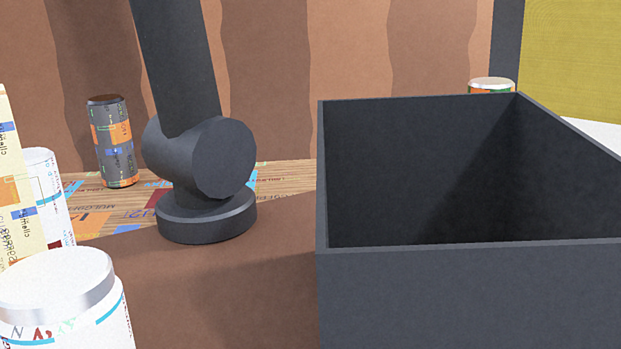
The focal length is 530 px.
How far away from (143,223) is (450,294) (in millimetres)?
508

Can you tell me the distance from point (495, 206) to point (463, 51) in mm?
499

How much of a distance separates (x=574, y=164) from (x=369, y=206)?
0.217 meters

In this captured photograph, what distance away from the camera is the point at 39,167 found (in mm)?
521

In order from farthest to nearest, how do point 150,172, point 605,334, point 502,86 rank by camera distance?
point 150,172
point 502,86
point 605,334

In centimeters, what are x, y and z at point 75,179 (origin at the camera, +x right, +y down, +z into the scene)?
(-37.2, 0.7, 84.4)

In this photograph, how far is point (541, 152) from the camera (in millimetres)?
467

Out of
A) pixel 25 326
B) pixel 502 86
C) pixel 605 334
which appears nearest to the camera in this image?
pixel 605 334

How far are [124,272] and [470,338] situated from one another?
0.412 m

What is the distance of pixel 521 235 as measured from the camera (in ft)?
1.721

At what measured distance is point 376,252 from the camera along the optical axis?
0.830 feet

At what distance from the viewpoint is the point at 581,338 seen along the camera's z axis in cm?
27.0

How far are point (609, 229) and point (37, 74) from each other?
95.9 cm

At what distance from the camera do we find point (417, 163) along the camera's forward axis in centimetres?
55.0

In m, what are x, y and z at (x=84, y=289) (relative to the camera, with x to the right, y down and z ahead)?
(-0.126, 0.064, 0.298)

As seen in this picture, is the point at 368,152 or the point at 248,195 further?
the point at 248,195

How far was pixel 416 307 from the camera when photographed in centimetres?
26.4

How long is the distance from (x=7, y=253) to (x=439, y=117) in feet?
1.328

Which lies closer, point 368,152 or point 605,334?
point 605,334

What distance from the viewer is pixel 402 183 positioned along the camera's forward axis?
55.9 cm

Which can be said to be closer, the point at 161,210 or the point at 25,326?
the point at 25,326

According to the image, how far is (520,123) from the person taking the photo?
20.23 inches

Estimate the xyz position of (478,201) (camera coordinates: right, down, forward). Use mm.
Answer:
(178, 29, 565)
